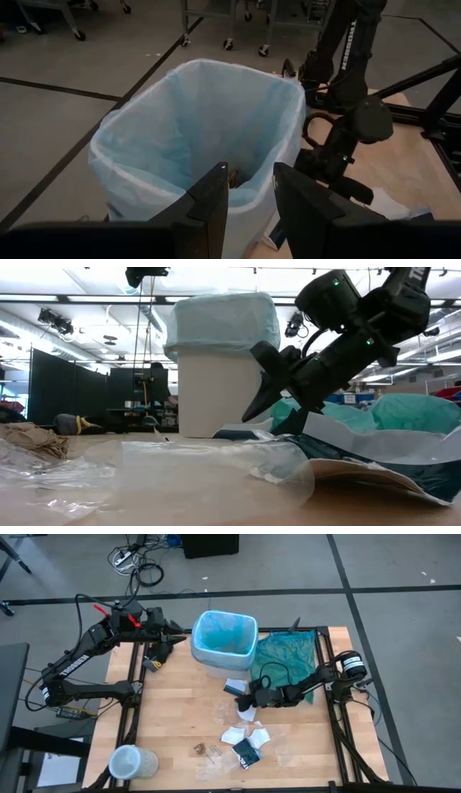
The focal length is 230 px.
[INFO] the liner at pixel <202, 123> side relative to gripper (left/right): left
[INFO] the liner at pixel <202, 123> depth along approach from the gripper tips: 26.0 cm
